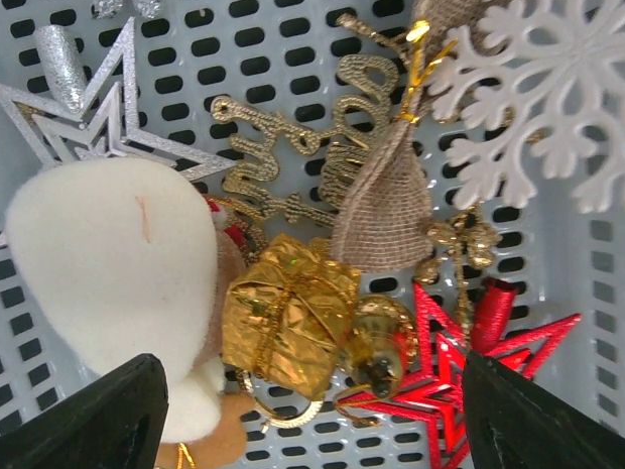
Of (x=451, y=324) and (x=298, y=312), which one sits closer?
(x=298, y=312)

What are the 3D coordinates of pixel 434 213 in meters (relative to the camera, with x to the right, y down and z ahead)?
(0.044, -0.008, 0.140)

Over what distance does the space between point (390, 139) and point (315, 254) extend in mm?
42

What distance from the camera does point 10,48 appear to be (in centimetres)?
14.2

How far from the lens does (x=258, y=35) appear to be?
0.444ft

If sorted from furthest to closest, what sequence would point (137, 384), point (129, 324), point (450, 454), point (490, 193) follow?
point (450, 454) > point (129, 324) > point (490, 193) > point (137, 384)

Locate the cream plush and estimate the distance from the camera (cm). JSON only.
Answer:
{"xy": [112, 256], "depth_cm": 11.7}

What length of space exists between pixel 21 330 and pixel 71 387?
0.031m

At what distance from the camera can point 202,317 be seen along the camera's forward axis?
11.9 centimetres

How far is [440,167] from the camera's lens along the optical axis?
0.455ft

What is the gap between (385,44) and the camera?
0.130 metres

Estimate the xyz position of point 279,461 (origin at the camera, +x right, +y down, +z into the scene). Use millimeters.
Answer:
(-14, 96, 164)

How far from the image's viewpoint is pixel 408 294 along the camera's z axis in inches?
5.74

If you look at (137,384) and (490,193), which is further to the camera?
(490,193)

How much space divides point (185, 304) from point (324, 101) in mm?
81

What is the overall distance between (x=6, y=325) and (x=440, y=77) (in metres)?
0.168

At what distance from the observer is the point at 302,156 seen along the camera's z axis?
0.140 meters

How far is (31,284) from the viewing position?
0.129 meters

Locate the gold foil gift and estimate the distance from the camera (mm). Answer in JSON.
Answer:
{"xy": [293, 317], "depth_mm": 103}
